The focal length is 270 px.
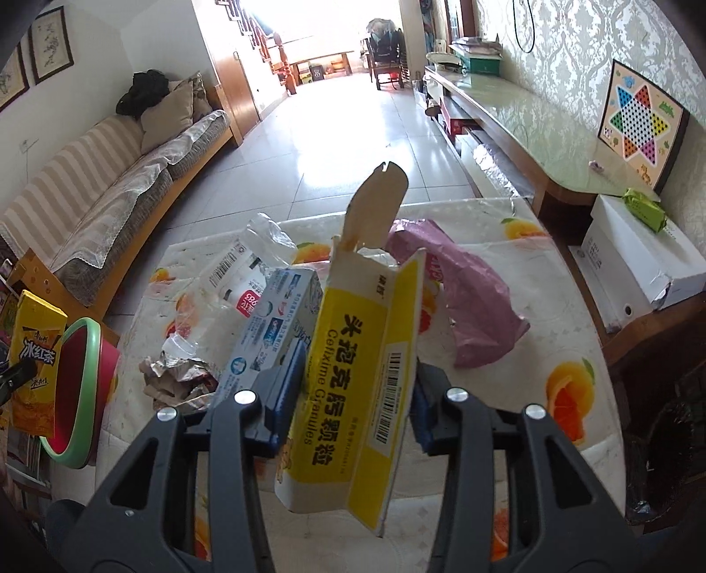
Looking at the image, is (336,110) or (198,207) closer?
(198,207)

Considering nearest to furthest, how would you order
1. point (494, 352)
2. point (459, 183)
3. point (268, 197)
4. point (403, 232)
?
point (494, 352) → point (403, 232) → point (459, 183) → point (268, 197)

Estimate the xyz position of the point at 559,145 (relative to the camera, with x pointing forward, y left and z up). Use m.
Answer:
(0.472, -0.524, 0.331)

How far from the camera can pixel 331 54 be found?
3.232m

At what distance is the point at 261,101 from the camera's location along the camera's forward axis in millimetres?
2346

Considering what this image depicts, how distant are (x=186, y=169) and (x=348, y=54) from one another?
12.218 feet

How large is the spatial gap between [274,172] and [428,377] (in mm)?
1575

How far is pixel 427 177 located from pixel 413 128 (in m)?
0.668

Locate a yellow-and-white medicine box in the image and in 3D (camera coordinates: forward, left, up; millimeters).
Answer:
[353, 374], at (94, -1, -36)

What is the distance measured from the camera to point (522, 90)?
84.5 cm

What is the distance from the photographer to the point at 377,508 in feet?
0.214

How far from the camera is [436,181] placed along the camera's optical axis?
3.642 feet

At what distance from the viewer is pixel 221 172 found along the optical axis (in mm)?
1634

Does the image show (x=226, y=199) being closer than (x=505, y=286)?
No

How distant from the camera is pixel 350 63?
3.431 m

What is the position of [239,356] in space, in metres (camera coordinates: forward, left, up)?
(0.173, 0.078, -0.056)

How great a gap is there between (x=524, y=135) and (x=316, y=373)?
2.417 ft

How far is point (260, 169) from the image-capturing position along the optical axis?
1.506 metres
